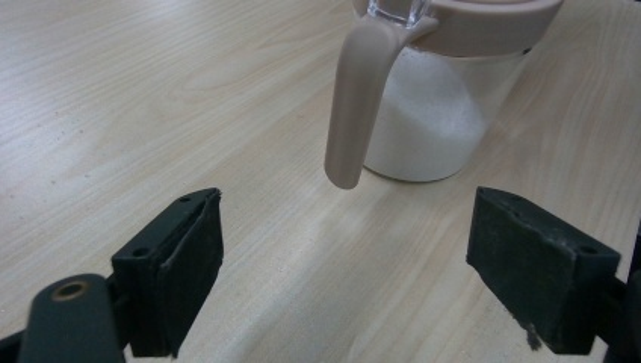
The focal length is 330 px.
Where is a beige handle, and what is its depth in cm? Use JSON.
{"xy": [377, 40], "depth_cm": 10.2}
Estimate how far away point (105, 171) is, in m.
0.175
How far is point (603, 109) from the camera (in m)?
0.231
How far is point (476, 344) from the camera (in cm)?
13.0
